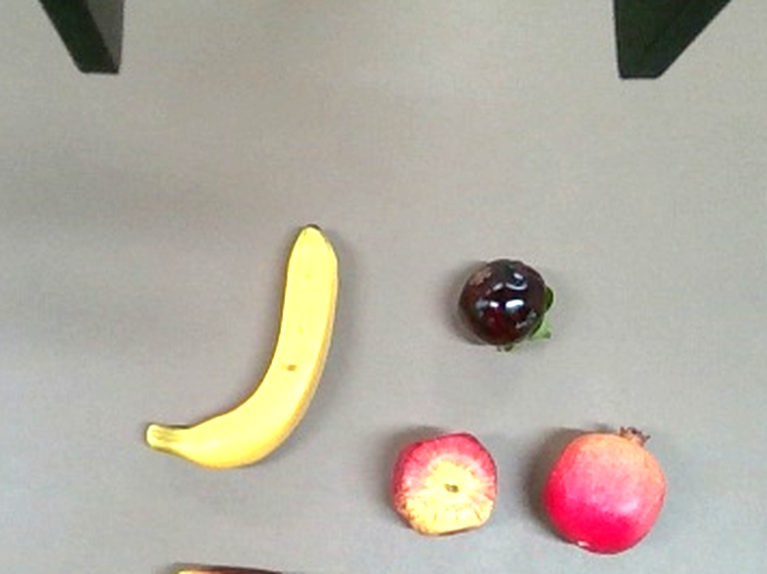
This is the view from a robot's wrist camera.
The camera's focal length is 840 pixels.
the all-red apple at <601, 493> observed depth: 0.531 m
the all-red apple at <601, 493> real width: 0.071 m
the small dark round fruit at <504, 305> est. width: 0.058 m
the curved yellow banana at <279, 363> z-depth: 0.569 m
